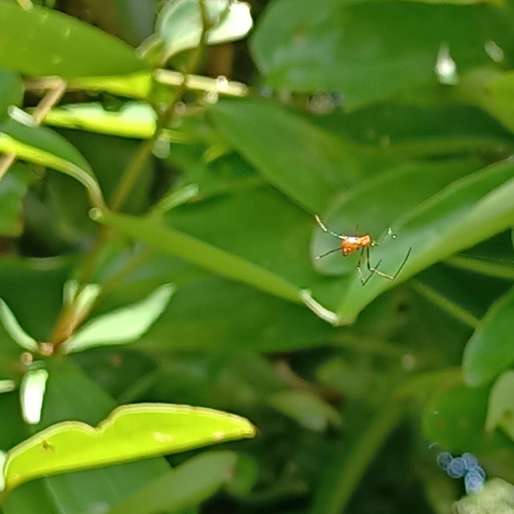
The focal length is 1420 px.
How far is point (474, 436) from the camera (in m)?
0.268
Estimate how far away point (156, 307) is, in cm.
27.4
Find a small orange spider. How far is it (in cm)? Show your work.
Pixel: (364, 252)
Endpoints: (316, 221), (400, 271)
Size in pixels = sqrt((400 - 316)^2 + (271 - 221)^2) = 98 px
Physical size: about 1.8 cm
Distance = focal length * physical size / size in pixels = 1420 * 1.8 / 98 = 26.1 cm
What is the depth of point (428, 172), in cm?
27.2
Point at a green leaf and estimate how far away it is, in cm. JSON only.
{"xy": [460, 222], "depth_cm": 23.8}
